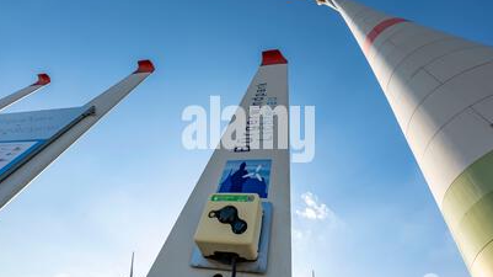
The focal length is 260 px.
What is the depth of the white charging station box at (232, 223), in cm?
96.7
